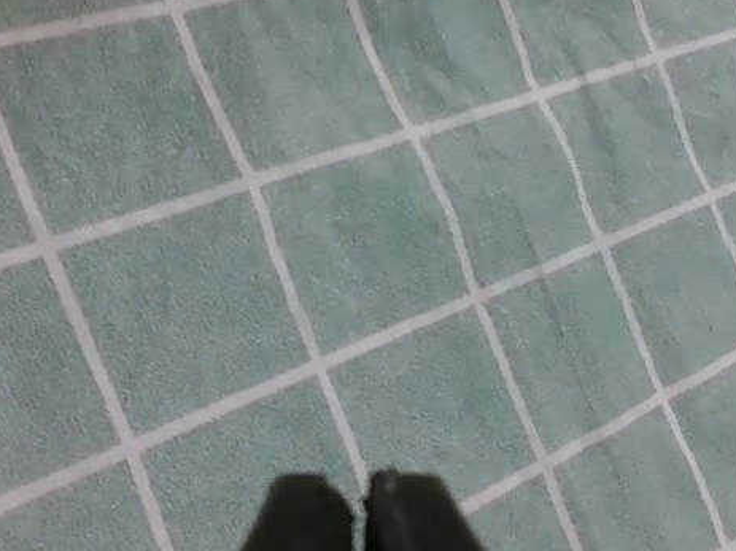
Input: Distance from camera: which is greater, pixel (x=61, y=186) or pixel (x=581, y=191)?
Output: pixel (x=581, y=191)
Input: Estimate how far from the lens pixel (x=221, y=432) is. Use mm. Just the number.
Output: 273
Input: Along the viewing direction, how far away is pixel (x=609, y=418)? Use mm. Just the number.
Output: 338
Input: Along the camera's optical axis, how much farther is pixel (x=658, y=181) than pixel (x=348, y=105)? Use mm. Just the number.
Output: 59
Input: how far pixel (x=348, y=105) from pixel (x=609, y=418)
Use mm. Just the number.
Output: 97
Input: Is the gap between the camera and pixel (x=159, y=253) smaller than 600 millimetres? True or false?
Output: True
